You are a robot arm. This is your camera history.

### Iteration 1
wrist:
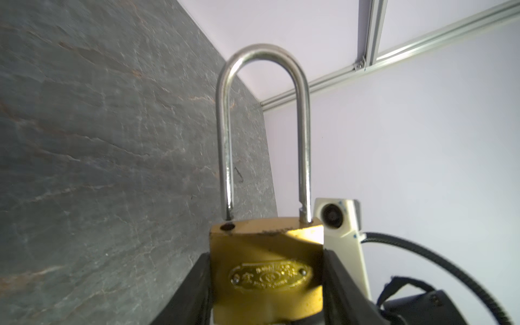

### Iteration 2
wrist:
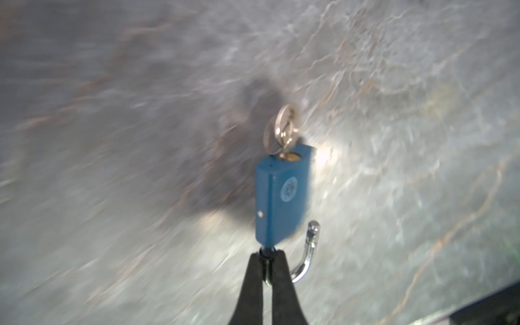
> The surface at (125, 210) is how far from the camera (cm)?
9.9
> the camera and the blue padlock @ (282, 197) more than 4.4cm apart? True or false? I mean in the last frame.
True.
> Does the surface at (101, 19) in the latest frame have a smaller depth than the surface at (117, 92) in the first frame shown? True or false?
True.
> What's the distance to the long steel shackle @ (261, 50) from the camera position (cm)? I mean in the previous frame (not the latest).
7.8
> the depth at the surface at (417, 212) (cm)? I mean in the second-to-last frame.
51.1
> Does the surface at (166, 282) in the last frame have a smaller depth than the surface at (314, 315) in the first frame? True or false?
False.
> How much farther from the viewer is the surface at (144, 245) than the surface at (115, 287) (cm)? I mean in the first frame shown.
3.0
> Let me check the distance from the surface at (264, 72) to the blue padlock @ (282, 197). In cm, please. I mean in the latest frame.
5.4
